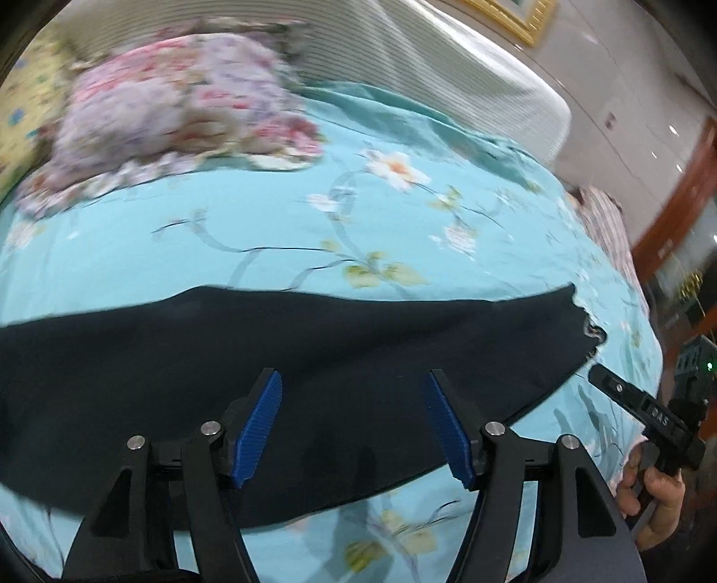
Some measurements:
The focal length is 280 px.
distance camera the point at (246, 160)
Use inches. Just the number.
11.7
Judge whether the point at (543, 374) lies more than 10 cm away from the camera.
Yes
